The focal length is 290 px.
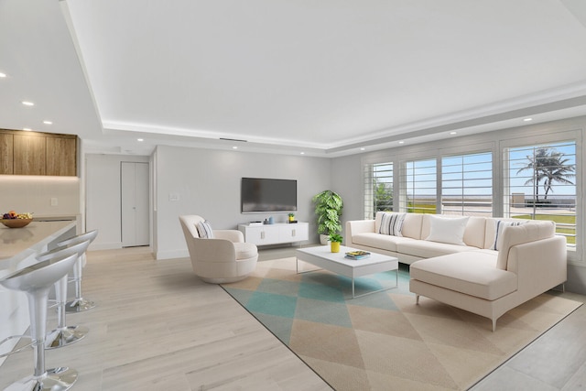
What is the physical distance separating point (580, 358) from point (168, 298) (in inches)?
158

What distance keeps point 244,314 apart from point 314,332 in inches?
32.7

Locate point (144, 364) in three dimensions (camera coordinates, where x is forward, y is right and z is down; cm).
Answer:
(222, -113, 128)

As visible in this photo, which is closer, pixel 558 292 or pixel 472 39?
pixel 472 39

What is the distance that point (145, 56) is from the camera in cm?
268

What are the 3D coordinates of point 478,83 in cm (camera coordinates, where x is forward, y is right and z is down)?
(334, 211, -127)

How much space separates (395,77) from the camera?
316cm

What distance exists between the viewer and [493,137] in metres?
4.66

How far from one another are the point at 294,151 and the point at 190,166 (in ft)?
7.73

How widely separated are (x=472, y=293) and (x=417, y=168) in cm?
346

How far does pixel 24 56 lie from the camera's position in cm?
209

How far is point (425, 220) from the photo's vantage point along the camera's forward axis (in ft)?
17.5

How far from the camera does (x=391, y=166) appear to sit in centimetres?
638

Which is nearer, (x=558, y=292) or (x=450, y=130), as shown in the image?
(x=558, y=292)

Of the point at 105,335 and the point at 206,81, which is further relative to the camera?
the point at 206,81

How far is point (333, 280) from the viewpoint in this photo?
433 cm

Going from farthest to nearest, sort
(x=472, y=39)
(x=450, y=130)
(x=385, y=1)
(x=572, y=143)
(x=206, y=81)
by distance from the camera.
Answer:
(x=450, y=130) → (x=572, y=143) → (x=206, y=81) → (x=472, y=39) → (x=385, y=1)

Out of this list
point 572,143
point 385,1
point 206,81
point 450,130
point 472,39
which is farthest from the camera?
point 450,130

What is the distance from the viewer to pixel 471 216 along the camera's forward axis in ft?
15.7

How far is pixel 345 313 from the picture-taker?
3.11m

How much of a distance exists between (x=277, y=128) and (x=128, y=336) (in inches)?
160

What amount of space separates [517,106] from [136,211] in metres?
7.81

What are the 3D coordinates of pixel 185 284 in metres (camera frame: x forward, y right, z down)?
(4.18, -1.53, 1.27)
